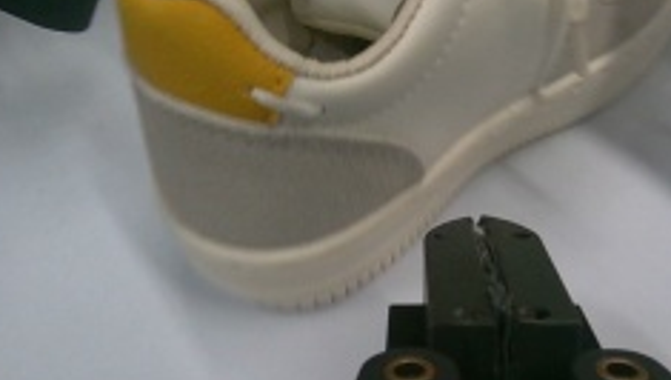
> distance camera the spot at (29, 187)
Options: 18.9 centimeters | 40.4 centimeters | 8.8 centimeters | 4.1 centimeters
18.9 centimeters
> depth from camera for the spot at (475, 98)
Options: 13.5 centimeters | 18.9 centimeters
13.5 centimeters
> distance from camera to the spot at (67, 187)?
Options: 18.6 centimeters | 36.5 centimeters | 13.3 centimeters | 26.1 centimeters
18.6 centimeters
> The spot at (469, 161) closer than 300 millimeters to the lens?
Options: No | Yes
Yes
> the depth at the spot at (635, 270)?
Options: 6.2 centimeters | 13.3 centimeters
13.3 centimeters
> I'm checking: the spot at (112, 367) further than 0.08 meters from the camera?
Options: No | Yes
Yes
